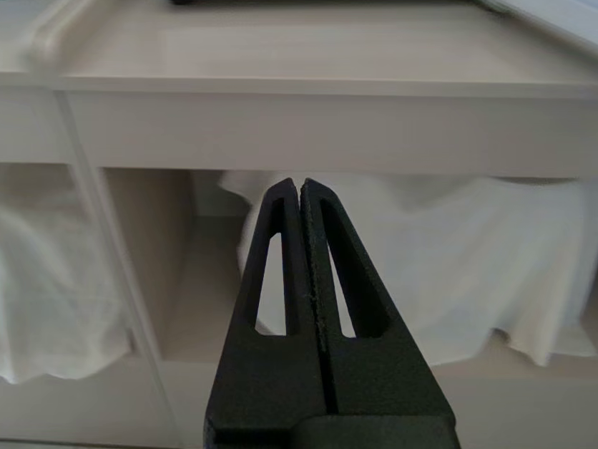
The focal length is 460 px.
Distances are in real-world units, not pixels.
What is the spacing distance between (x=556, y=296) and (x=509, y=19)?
406 mm

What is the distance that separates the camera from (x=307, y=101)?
0.405m

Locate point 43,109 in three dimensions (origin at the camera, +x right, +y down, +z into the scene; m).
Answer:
(-0.237, -0.107, 0.415)

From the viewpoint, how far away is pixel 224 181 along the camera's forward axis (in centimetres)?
69.2

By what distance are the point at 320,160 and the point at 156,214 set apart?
0.322 metres

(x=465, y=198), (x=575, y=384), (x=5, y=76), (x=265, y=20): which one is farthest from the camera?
(x=575, y=384)

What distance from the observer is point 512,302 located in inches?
28.78

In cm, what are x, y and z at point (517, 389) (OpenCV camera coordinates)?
(34.5, 26.1, 77.4)

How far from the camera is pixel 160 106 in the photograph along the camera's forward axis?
1.343 ft

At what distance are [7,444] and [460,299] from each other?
3.276 ft

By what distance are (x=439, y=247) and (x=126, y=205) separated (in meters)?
0.417

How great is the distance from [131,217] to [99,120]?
17.1 centimetres

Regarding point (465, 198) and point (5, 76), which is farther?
point (465, 198)

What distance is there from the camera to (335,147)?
0.442 metres

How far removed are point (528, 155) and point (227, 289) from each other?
1.777ft

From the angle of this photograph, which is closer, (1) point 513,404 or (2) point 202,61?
(2) point 202,61

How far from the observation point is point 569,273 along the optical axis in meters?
0.679

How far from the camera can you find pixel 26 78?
1.274 ft

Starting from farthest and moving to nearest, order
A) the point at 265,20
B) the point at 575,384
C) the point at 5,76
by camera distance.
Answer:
the point at 575,384 → the point at 265,20 → the point at 5,76

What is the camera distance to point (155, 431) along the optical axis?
926 millimetres

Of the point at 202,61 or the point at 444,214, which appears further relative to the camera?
the point at 444,214

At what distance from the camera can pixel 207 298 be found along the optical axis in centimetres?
81.6

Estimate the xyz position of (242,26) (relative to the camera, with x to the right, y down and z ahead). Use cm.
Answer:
(-5.7, -19.8, 46.3)
